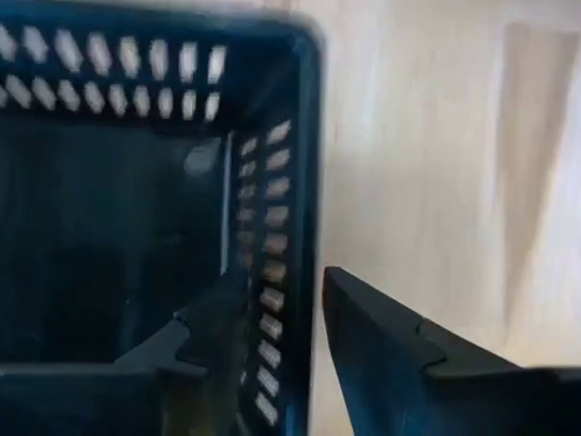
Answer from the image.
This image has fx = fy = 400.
[request] How far must the arm move sideways so the gripper is aligned with the black basket at pixel 88,138, in m?
[reply] Left by 0.064m
[request] How big a vertical shift, in the gripper frame, aims the gripper at the black basket at pixel 88,138, in m?
[reply] Up by 0.035m
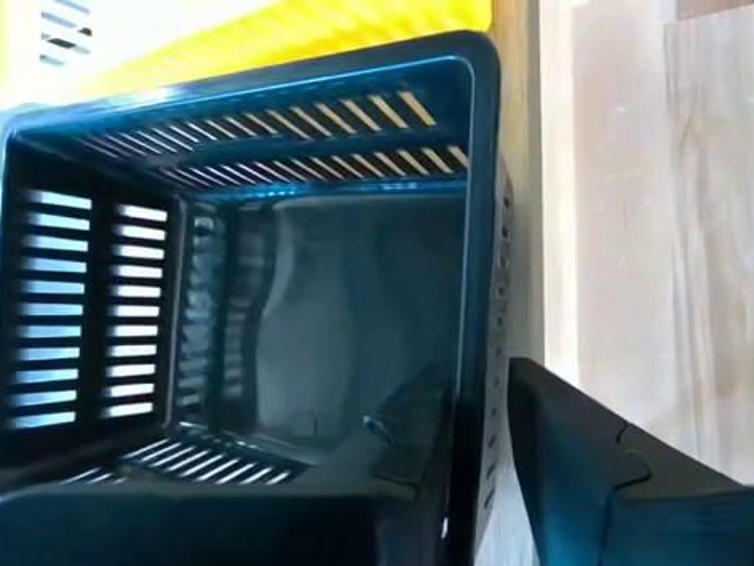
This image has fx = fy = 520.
[request] How far must the arm move sideways so the gripper is aligned with the black basket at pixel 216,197, in m?
[reply] Left by 0.093m
[request] How big a vertical shift, in the gripper frame, aims the gripper at the black basket, in m?
[reply] Up by 0.024m
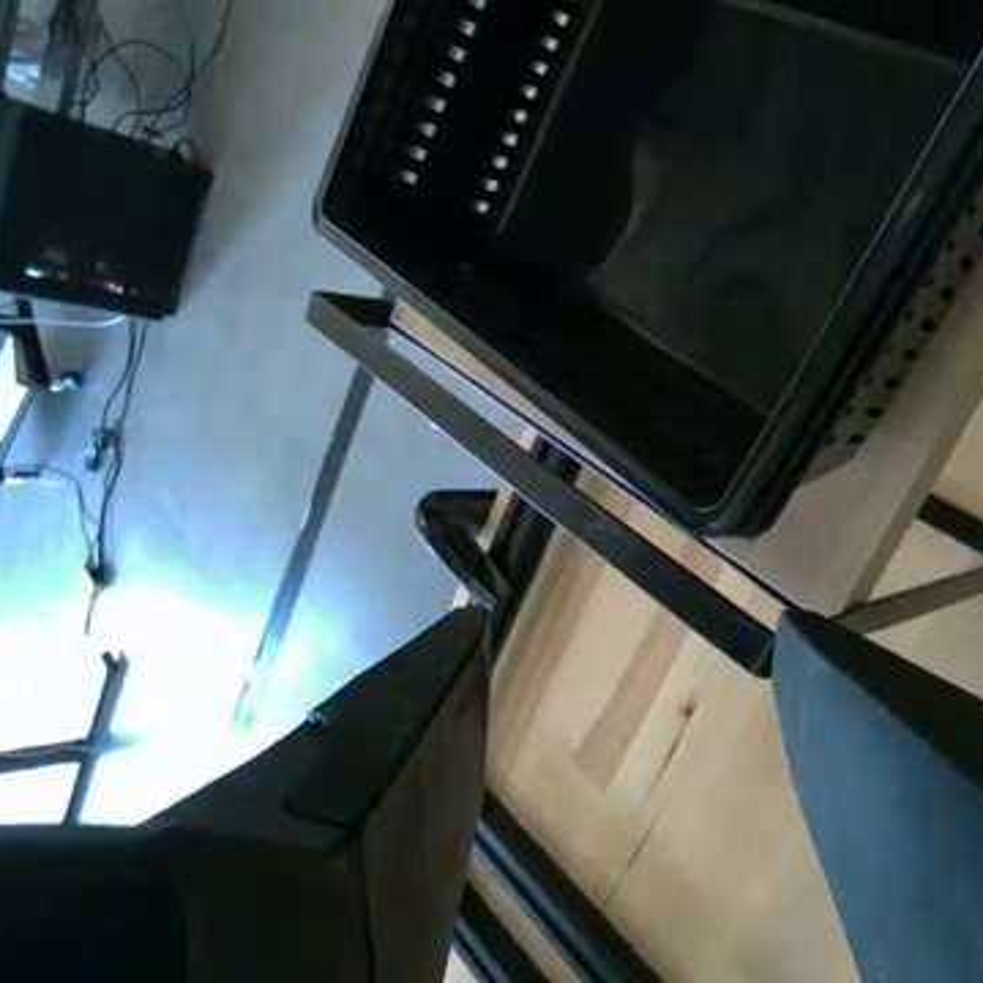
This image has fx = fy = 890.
[request] How far must the arm move sideways so the gripper is aligned with the black basket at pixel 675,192, in m?
[reply] Right by 0.016m
[request] How big a vertical shift, in the gripper frame, aims the gripper at the black basket, in m?
[reply] Up by 0.052m
